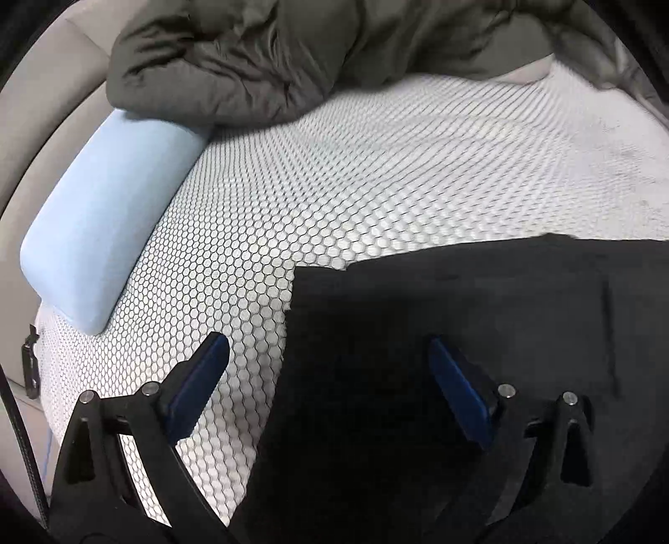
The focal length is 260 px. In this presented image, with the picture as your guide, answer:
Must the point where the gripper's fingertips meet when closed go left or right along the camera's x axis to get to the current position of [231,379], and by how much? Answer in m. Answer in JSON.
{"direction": "left", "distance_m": 0.068}

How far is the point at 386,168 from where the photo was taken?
0.703ft

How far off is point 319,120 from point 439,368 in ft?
0.968

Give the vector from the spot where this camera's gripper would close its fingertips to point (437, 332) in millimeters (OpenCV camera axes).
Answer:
(64, 1, 7)

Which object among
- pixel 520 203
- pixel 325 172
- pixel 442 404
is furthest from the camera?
pixel 325 172

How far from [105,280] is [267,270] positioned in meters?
0.212

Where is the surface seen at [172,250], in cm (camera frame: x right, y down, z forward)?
(-17.0, -2.2, 24.8)

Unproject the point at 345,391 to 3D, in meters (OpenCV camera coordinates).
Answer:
(0.010, 0.069, 0.137)

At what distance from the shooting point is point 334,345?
0.154 m

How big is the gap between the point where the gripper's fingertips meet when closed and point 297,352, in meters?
0.038

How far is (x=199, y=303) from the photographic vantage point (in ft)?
0.670

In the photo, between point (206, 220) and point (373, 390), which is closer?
point (373, 390)

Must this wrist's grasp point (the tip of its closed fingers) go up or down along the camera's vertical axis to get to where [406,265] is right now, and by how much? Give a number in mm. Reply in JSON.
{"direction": "up", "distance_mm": 38}

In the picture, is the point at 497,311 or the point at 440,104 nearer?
the point at 497,311

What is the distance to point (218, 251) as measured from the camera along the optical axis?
0.225 metres

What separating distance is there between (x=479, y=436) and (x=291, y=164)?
27.0cm

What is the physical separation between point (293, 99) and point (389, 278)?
0.888 ft

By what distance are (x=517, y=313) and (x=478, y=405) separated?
89 mm

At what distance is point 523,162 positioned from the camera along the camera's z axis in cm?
17.6

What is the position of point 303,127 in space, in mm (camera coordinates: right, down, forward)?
(-29, -177, 285)

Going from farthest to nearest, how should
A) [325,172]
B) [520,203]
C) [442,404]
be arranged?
[325,172] → [520,203] → [442,404]

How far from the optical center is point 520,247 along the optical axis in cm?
14.2

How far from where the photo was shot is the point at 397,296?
0.512 feet

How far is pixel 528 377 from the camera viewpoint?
0.345 feet

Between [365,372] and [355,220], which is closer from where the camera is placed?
[365,372]

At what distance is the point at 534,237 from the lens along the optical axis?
143 millimetres

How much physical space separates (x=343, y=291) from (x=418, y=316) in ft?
0.167
